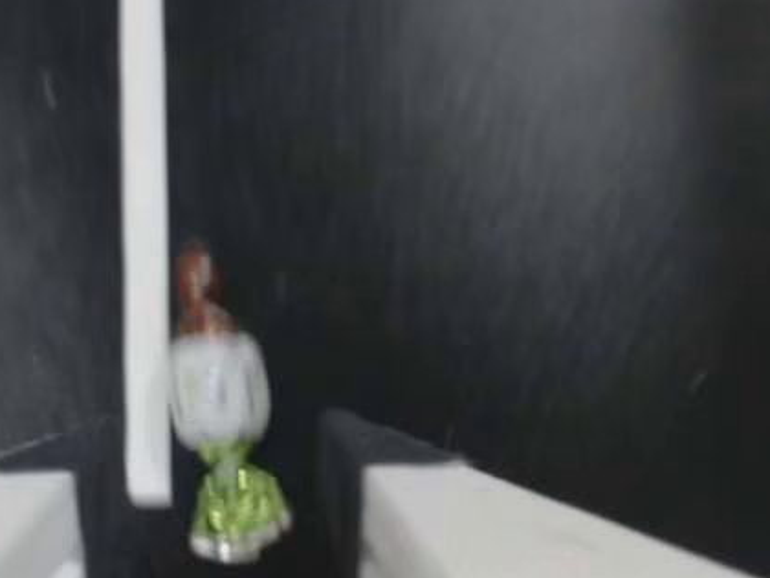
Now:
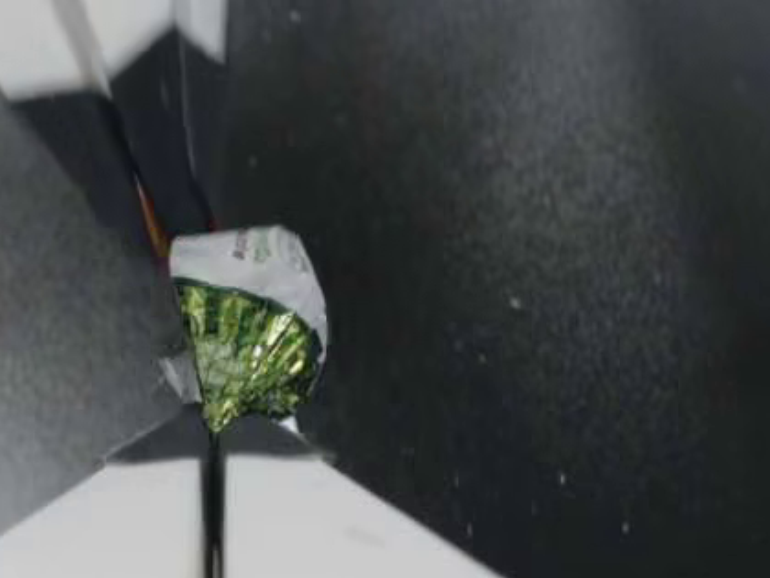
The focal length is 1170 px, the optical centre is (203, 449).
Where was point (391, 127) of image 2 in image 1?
out of view
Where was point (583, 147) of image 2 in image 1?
out of view
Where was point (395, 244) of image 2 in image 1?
out of view
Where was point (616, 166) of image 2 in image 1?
out of view
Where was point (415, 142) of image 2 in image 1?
out of view
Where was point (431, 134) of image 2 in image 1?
out of view
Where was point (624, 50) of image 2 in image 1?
out of view
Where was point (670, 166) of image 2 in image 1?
out of view
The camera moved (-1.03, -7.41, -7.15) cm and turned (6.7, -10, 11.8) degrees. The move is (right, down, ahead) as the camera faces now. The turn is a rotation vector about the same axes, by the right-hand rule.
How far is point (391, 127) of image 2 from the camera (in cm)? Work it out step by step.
Match in image 1: out of view, so can't triangulate
Depth ≈ 35.9 cm
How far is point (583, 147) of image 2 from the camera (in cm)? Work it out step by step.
Match in image 1: out of view, so can't triangulate
Depth ≈ 34.6 cm
